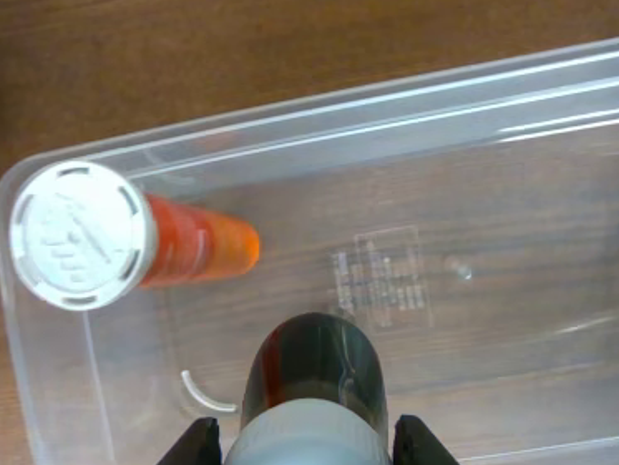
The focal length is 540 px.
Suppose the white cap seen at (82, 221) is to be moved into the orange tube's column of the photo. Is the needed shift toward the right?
Yes
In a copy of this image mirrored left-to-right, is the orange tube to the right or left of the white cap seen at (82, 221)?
Left
